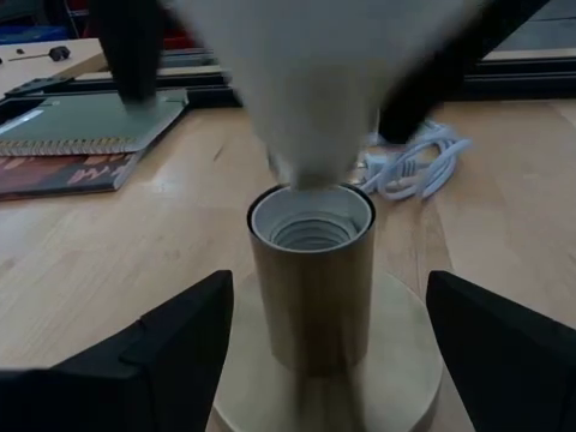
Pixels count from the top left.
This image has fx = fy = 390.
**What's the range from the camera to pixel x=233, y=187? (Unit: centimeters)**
29 cm

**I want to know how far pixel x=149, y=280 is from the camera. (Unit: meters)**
0.21 m

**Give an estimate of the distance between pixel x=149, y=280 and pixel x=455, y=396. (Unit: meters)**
0.16 m

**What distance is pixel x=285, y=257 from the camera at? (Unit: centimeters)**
11 cm

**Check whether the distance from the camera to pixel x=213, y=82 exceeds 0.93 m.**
no

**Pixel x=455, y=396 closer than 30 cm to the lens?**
yes

